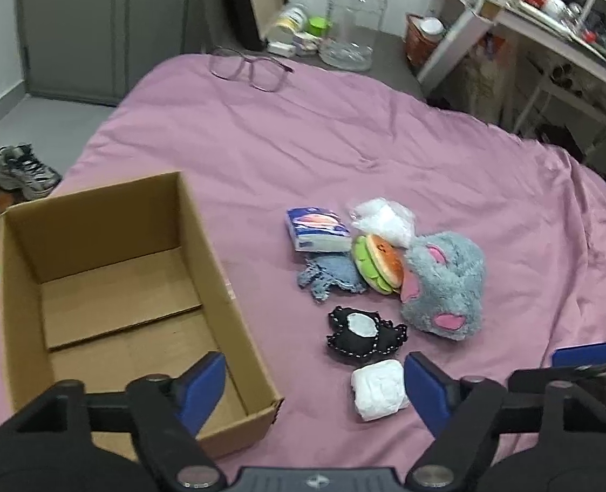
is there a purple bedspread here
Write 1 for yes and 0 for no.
1

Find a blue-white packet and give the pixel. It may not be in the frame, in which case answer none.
318,230

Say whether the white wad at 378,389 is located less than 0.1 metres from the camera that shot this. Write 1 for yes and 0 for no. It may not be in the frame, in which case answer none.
0

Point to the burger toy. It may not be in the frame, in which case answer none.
377,262

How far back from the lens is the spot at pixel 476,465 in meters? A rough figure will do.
Looking through the camera, the spot at pixel 476,465 is about 0.06 metres away.

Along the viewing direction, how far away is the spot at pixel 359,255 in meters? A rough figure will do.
Relative to the camera, the spot at pixel 359,255 sits at a depth of 0.36 metres.

